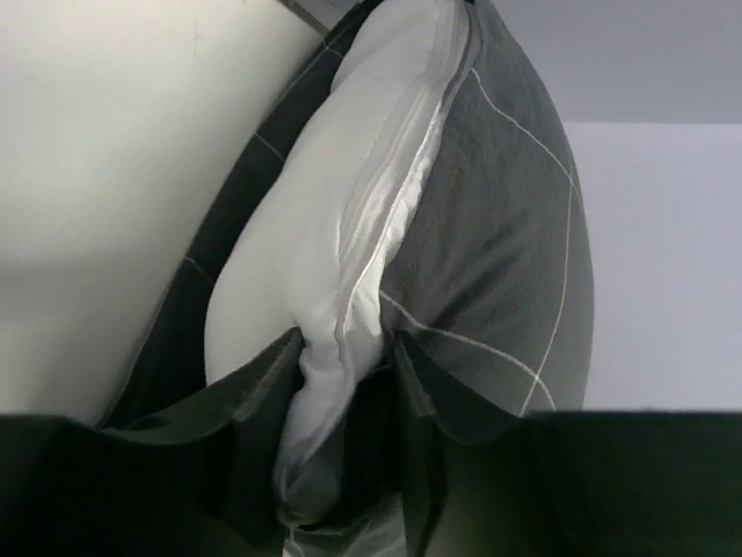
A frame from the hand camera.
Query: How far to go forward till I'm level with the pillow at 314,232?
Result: 13 millimetres
